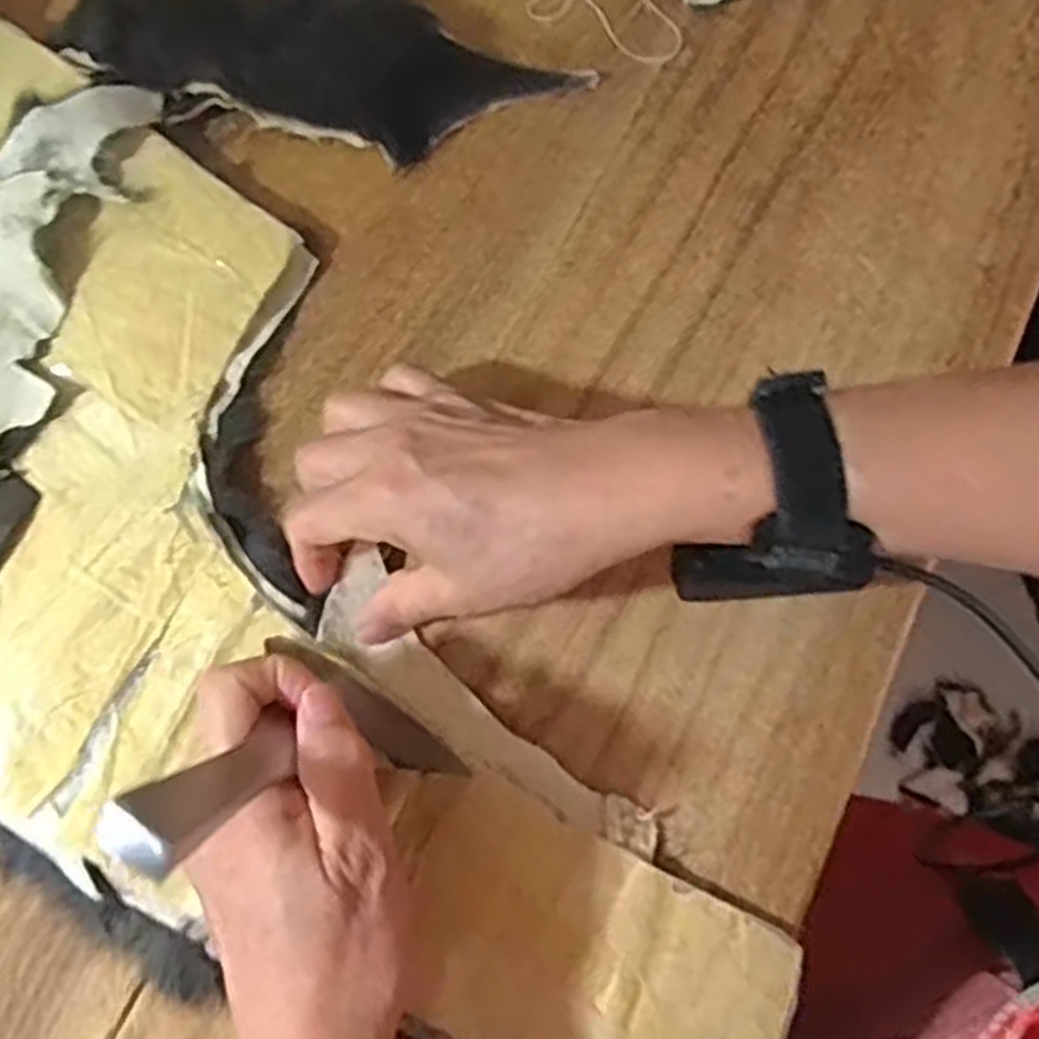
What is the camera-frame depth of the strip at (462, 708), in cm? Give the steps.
Edge pixels: (344, 562), (652, 860)
True size across the line of sight: about 16.9 cm
Size in the image = sqrt((652 - 344)^2 + (860 - 562)^2) = 429 px
Focal length: about 950 px
Depth = focal length * true size / size in the image = 950 * 16.9 / 429 = 37.4 cm
